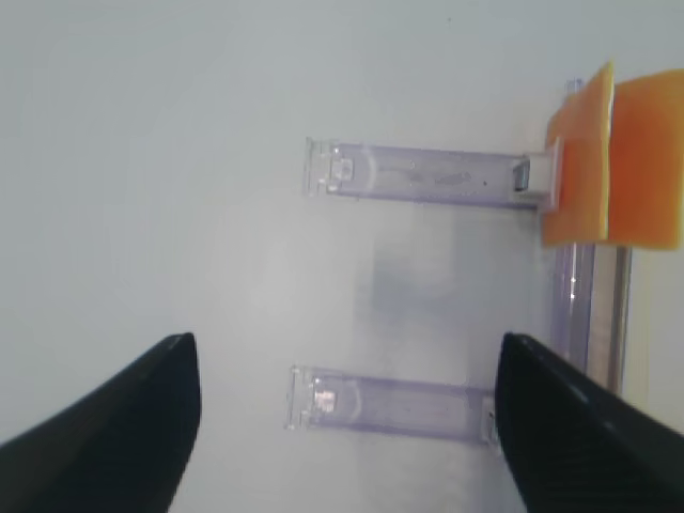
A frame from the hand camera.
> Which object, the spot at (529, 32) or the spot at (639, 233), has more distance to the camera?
The spot at (529, 32)
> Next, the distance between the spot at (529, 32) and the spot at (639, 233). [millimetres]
Approximately 152 millimetres
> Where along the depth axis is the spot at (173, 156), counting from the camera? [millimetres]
Approximately 355 millimetres
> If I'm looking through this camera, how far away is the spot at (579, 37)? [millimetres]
Approximately 341 millimetres
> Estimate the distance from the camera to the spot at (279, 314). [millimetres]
Approximately 348 millimetres
